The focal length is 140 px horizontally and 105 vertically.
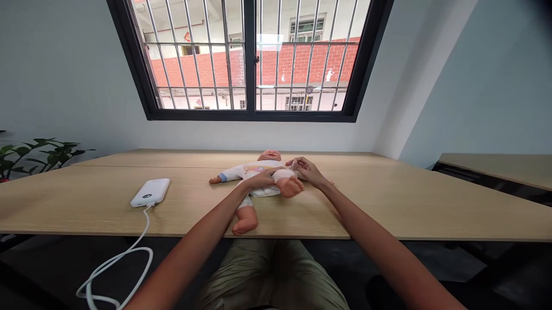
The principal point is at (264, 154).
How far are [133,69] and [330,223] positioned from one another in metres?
1.364

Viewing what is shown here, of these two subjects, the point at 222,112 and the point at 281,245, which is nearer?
the point at 281,245

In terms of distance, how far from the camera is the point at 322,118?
0.996 m

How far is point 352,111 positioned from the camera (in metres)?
0.925

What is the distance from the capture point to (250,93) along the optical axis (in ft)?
2.869

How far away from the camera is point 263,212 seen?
0.361 meters

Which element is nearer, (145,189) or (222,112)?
(145,189)

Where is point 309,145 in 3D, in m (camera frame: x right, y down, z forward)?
(0.511, -0.128, 1.530)

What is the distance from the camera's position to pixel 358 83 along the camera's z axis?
856mm

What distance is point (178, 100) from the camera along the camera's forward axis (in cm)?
582.1

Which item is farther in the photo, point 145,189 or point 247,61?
point 247,61

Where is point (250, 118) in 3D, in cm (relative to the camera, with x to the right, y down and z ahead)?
(-9.2, -33.1, 94.8)

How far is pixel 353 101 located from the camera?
90.5cm

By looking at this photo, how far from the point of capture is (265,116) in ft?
3.120

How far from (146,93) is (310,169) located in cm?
118.0

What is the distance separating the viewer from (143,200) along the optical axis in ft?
1.266

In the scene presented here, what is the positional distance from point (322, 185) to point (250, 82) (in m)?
0.881

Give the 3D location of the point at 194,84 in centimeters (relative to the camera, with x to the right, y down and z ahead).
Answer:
(-217.3, -289.2, 427.0)

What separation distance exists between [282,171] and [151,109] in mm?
1099

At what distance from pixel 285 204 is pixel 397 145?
980 mm

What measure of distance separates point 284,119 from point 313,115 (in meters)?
0.216
